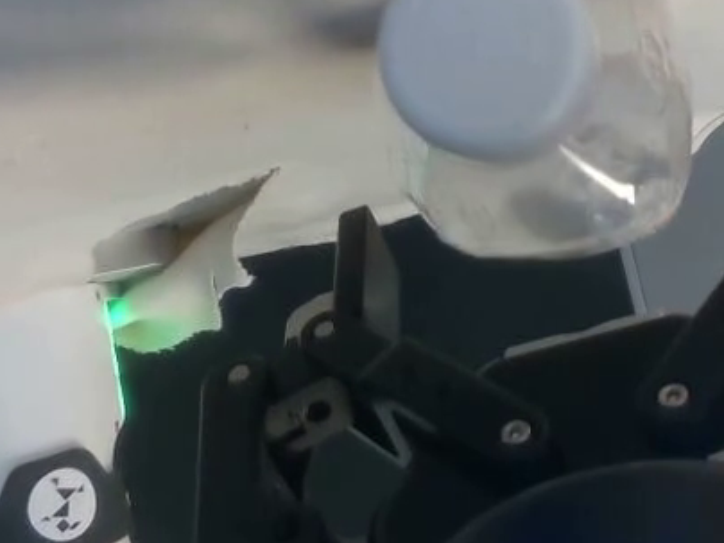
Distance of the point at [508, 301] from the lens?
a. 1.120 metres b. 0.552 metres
a
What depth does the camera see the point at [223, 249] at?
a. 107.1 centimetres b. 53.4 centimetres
b
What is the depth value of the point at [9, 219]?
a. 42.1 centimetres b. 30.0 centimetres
a
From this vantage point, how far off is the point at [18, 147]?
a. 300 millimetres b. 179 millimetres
a
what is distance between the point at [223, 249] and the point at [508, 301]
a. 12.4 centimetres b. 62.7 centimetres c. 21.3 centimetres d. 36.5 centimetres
b
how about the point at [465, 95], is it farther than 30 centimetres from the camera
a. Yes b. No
b
